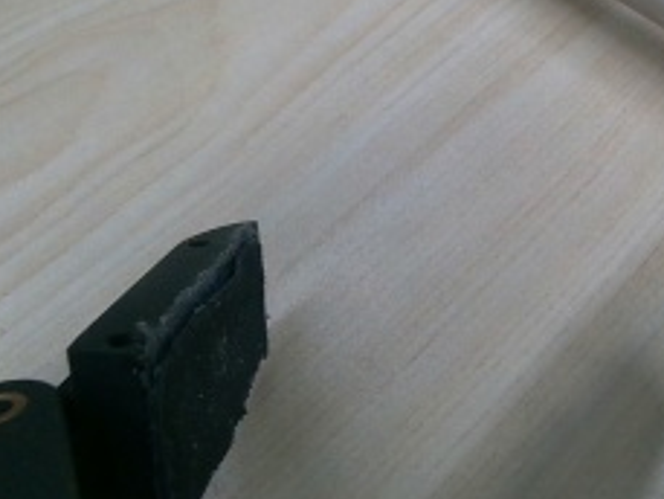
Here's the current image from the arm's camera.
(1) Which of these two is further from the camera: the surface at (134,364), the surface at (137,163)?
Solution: the surface at (137,163)
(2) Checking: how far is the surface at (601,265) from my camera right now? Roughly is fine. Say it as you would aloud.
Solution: eleven centimetres
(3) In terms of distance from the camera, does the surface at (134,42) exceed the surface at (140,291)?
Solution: yes
